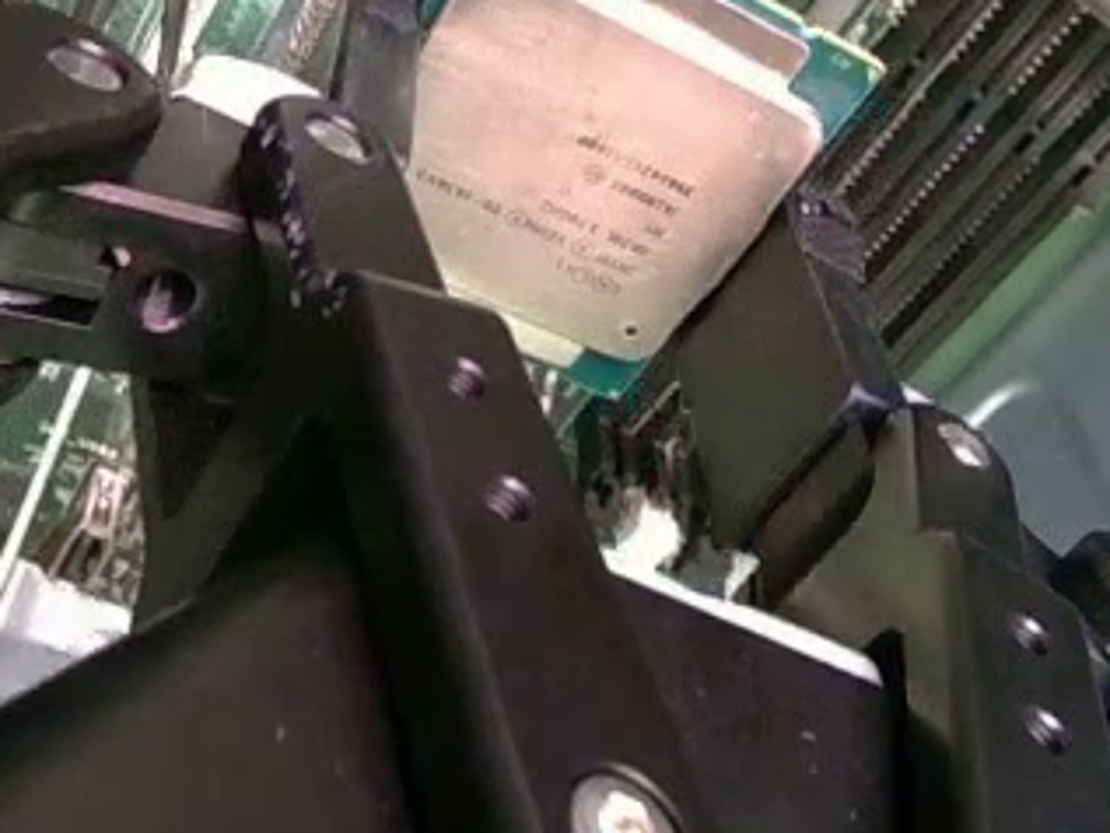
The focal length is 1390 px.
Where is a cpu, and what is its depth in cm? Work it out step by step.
Location: (611, 117)
Edges: (422, 42), (758, 231)
Apparent size = √((758 − 422)² + (231 − 42)²) = 386 px
Actual size ≈ 4.2 cm
Depth = focal length × actual size ÷ apparent size = 1390 × 4.2 ÷ 386 = 15.1 cm
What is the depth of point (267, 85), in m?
0.128
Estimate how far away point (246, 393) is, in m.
0.110
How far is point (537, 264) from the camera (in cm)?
15.3
